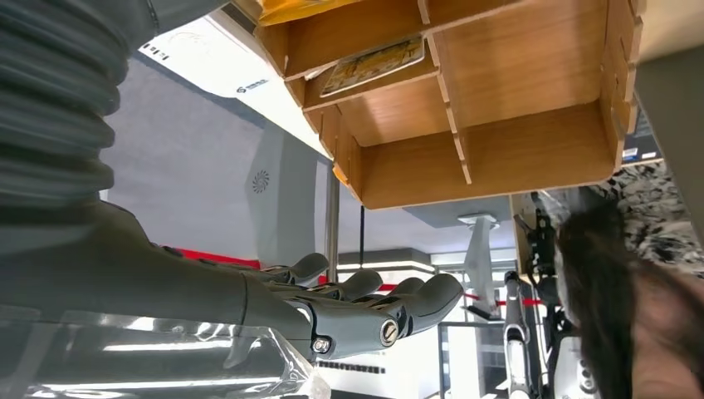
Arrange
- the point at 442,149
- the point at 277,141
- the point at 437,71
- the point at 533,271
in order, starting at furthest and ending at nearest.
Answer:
the point at 533,271 > the point at 277,141 > the point at 442,149 > the point at 437,71

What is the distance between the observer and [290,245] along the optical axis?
1268mm

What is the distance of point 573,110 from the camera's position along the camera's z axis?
0.869 feet

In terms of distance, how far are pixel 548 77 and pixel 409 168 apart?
12.2 centimetres

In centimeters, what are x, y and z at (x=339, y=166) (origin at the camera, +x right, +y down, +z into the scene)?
(-1.0, -3.1, 29.7)

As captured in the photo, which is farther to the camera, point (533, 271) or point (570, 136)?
point (533, 271)

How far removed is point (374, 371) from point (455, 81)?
5075 mm

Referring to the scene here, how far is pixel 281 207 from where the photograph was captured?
1.28 metres

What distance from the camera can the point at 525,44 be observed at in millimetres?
234

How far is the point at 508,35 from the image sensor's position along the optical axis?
23.2cm

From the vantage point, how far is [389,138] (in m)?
0.33

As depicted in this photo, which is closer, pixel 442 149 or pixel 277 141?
pixel 442 149

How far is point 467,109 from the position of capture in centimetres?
28.4

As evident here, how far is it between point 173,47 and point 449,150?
9.45 inches

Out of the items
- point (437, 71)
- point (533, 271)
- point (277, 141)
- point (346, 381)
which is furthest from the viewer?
point (346, 381)

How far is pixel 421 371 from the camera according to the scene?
471.7cm

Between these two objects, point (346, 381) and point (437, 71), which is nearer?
point (437, 71)

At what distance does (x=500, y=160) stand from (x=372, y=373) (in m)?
5.05

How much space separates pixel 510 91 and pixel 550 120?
0.04 meters

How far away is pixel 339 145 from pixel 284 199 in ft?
3.35

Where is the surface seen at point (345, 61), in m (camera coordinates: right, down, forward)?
(-0.003, -0.089, 0.224)

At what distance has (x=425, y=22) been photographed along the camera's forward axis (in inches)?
7.67

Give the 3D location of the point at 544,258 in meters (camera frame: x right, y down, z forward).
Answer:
(1.028, 0.288, 1.889)
